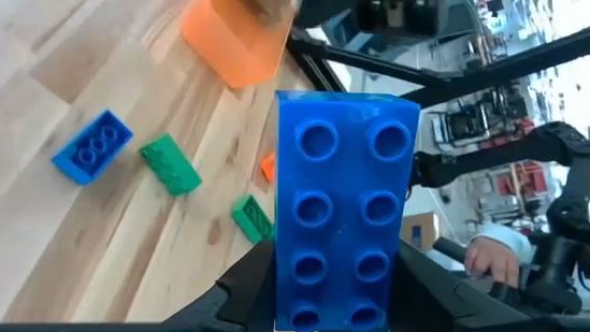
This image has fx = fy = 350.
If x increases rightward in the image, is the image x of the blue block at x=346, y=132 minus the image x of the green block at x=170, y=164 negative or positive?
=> Positive.
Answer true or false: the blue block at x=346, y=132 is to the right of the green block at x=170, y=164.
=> True.
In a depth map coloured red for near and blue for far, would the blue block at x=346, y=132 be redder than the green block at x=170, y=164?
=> Yes.
